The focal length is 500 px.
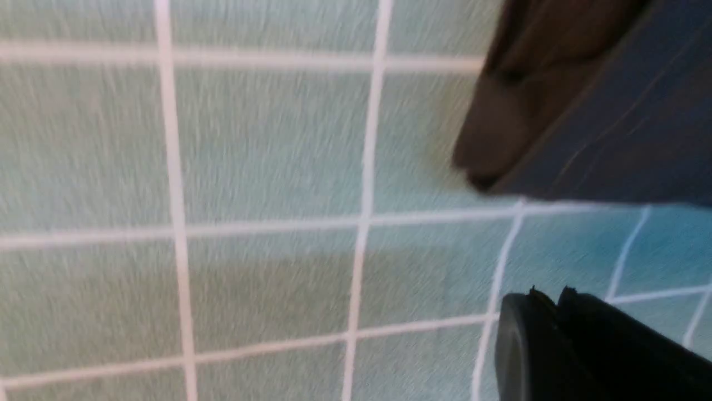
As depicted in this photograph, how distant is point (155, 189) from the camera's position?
0.122 m

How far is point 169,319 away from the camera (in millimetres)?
137

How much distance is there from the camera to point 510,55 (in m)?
0.137

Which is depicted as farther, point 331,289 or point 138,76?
point 331,289

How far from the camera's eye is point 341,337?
158mm

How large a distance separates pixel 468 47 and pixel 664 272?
4.88 inches

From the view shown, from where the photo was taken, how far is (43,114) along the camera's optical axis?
0.108 metres

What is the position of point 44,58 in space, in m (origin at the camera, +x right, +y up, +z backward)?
(-0.064, 0.031, -0.104)

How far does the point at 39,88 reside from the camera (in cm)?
10.6

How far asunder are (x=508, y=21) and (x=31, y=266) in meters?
0.134

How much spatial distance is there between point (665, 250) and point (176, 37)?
17.9cm

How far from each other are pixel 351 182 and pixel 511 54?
5.5cm

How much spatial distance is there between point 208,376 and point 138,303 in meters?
0.032

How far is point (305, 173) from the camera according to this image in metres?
0.132

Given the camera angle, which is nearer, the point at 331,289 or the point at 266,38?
the point at 266,38

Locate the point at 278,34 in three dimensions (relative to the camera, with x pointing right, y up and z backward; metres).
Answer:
(-0.018, 0.040, -0.116)

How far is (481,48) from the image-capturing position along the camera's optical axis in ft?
0.437

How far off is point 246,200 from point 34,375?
0.073 m

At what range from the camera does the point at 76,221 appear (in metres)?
0.120

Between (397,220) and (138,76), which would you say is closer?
(138,76)

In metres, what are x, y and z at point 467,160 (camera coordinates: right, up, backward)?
(0.032, 0.013, -0.145)
